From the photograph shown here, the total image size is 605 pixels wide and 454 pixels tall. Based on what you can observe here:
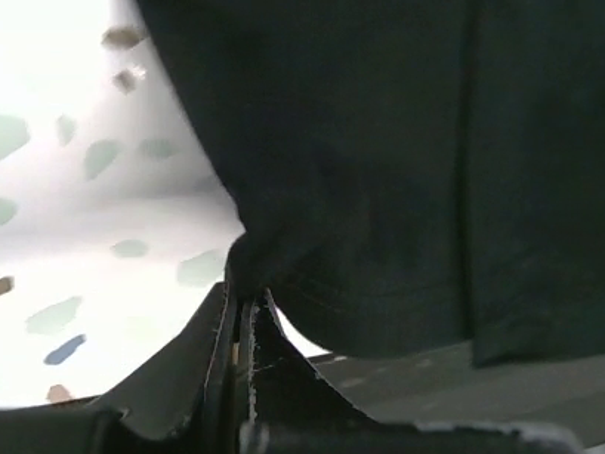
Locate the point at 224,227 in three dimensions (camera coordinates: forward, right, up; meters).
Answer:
(0.198, -0.027, 0.000)

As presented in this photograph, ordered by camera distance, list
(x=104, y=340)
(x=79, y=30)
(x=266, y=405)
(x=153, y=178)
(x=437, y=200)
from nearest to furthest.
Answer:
(x=266, y=405) → (x=79, y=30) → (x=153, y=178) → (x=104, y=340) → (x=437, y=200)

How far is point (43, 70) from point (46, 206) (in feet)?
0.135

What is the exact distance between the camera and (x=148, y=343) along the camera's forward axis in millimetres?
208

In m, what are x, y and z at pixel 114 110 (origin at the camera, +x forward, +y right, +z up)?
(0.164, -0.055, 0.034)

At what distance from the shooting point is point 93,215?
0.176 meters

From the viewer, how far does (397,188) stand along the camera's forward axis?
21.8 cm

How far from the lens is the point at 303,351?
0.238 m

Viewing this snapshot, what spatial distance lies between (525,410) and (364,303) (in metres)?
0.164

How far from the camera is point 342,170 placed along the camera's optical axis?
0.676 ft

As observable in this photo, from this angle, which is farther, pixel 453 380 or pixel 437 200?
pixel 453 380

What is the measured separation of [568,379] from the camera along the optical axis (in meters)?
0.330

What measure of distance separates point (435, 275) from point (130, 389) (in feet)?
0.549

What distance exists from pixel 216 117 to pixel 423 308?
0.112 meters

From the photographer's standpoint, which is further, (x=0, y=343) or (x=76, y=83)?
(x=0, y=343)

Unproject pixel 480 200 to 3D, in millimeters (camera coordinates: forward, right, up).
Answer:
(232, 70, 11)

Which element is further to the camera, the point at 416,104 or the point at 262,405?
the point at 416,104

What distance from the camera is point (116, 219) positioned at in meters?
0.180

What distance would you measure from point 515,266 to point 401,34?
10.9cm

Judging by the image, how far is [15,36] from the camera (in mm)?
144

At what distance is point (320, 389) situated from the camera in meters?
0.084

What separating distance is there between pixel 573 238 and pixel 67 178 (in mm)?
198

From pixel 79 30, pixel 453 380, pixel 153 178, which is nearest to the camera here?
pixel 79 30
